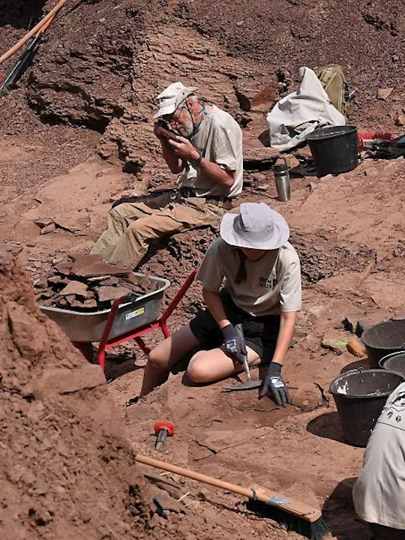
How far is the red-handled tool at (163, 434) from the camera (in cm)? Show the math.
Edge pixels: (160, 420), (160, 450)
True size parallel to the image plane: about 17.2 cm
Size in pixels = 450 - 420 = 30 px
Focal length: about 1020 px
Depth = focal length * true size / size in pixels = 1020 * 17.2 / 30 = 584.8 cm
